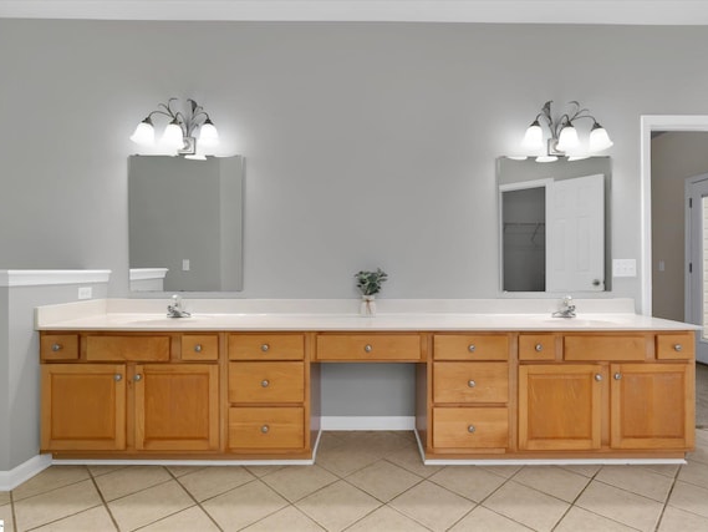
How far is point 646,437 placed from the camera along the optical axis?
2.03m

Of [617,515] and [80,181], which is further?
[80,181]

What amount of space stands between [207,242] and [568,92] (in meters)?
2.62

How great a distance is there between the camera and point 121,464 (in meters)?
2.19

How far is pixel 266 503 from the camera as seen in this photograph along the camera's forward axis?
71.4 inches

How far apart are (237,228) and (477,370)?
5.70 ft

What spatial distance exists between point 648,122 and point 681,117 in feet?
0.68

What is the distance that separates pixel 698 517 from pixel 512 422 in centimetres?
81

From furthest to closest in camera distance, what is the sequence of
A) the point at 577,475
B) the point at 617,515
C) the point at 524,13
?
the point at 524,13 > the point at 577,475 > the point at 617,515

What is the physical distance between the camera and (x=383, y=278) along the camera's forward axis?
2571mm

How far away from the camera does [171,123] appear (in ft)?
8.38

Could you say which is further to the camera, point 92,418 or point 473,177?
point 473,177

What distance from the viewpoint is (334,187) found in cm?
263

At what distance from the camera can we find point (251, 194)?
264cm

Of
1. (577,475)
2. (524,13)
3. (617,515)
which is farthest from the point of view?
(524,13)

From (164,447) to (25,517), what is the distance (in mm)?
573

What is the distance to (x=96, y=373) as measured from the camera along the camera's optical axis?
2.12m

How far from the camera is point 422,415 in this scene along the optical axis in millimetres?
2291

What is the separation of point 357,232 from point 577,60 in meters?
1.88

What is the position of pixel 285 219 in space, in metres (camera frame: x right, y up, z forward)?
(-0.46, 0.31, 2.63)

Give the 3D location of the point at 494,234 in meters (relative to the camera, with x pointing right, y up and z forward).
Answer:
(0.94, 0.21, 2.59)

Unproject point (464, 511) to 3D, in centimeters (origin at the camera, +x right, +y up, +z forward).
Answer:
(50, -109, 173)

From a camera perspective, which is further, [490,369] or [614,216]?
[614,216]
